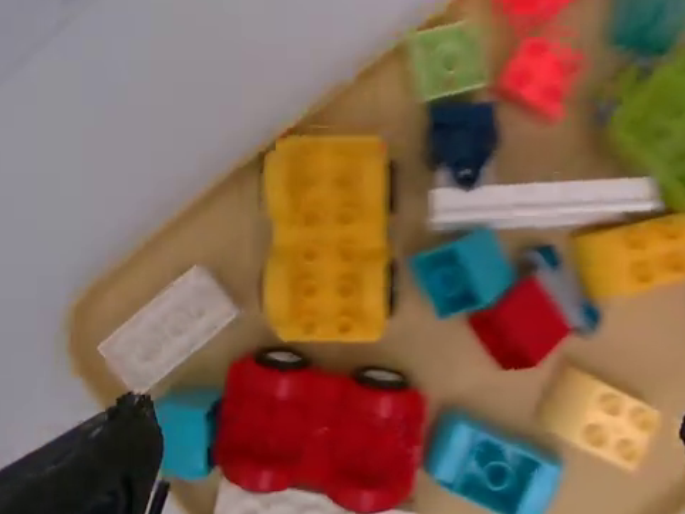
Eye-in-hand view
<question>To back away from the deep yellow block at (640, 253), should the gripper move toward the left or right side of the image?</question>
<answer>left</answer>
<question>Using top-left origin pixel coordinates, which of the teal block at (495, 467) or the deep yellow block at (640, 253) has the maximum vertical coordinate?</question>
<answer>the teal block</answer>
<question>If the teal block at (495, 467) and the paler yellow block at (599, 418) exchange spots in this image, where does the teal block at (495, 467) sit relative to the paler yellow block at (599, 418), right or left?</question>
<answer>right</answer>
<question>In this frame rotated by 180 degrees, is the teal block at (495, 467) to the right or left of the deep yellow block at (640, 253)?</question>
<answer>right</answer>
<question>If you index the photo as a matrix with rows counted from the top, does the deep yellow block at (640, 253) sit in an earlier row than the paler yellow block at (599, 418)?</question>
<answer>yes</answer>
